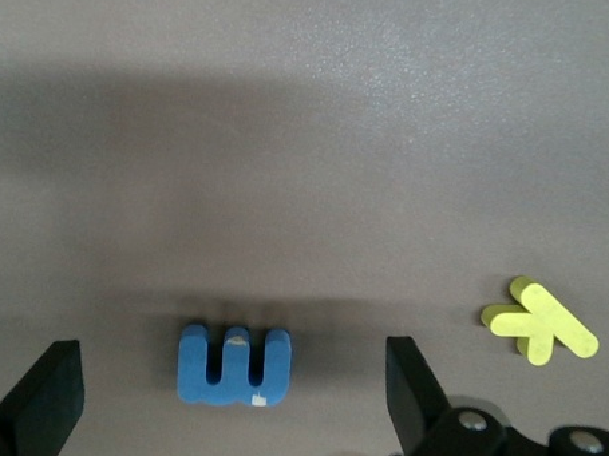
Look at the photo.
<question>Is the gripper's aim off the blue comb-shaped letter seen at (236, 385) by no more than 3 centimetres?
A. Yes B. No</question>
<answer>A</answer>
